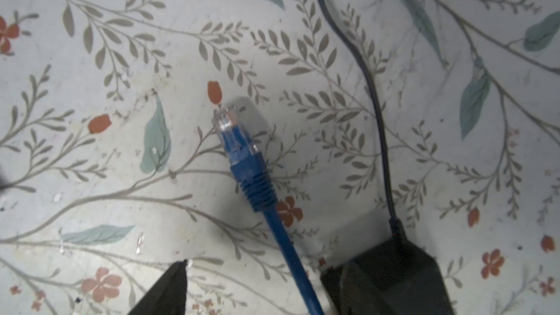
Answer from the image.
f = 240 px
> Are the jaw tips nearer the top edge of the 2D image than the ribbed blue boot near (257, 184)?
No.
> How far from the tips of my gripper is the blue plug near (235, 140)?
Around 5.1 cm.
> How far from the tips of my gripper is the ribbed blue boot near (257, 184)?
Around 3.3 cm.
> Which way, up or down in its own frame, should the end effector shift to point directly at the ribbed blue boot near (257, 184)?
Up.
